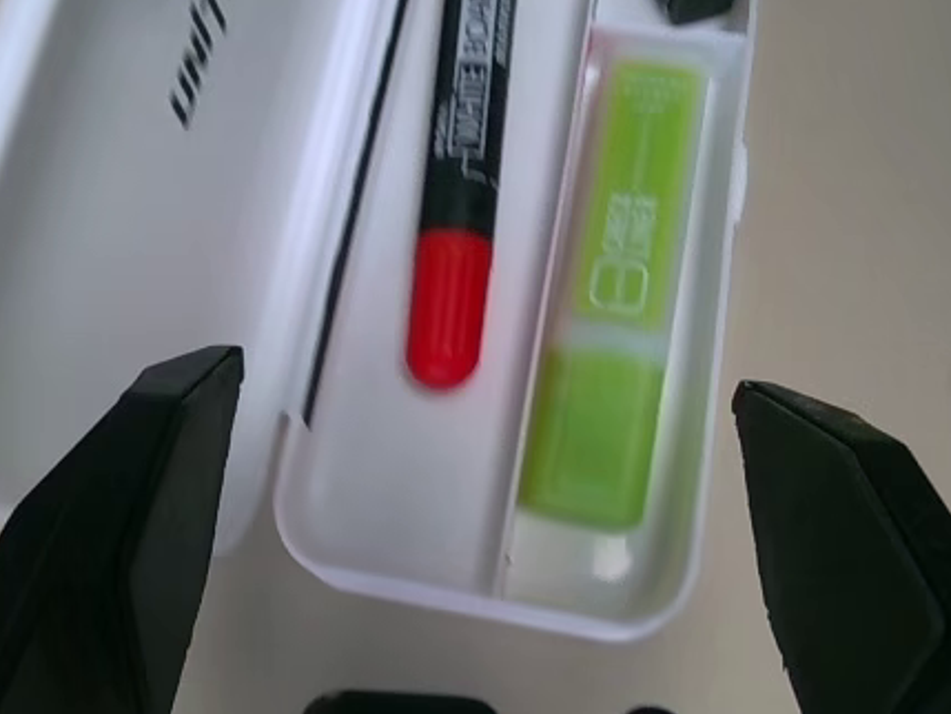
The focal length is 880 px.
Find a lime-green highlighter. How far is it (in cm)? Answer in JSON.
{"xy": [590, 451], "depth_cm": 17.8}
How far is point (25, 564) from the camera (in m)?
0.08
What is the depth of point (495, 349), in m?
0.20
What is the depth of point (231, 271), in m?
0.18
